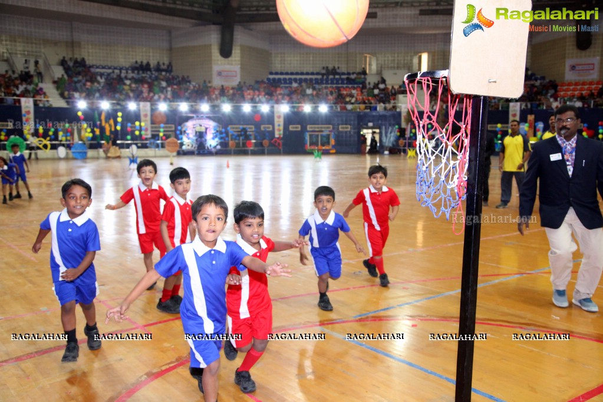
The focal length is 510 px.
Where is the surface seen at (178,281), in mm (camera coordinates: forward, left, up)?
(4988, 1199, -787)

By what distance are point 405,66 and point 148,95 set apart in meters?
17.5

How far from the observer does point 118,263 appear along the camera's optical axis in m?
6.61

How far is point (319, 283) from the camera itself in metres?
4.88

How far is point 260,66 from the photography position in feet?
117

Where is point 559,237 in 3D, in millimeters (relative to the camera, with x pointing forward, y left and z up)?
(4715, -2386, -335)

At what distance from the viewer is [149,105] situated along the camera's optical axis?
30.0 m

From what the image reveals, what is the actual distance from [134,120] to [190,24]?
8168 mm

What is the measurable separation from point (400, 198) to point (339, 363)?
8.83m

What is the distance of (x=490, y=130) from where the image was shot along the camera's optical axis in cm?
2806

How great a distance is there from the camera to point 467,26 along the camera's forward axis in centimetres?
258

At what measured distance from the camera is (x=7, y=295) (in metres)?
5.29

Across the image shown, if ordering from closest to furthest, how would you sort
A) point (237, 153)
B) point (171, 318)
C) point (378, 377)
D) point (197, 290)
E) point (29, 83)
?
1. point (197, 290)
2. point (378, 377)
3. point (171, 318)
4. point (29, 83)
5. point (237, 153)

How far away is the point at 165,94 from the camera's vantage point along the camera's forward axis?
3200 cm

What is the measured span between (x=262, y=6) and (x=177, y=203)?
30229 mm

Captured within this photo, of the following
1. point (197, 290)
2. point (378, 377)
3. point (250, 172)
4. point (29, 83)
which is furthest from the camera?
point (29, 83)

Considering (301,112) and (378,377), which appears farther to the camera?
(301,112)

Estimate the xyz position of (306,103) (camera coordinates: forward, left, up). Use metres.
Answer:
(33.94, -0.35, 6.49)

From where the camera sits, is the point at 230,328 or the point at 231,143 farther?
the point at 231,143

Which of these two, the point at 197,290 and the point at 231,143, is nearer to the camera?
the point at 197,290

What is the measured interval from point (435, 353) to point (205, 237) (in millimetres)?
2029

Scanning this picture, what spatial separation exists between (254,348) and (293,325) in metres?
1.11

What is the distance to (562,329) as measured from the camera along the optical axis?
4.28 metres
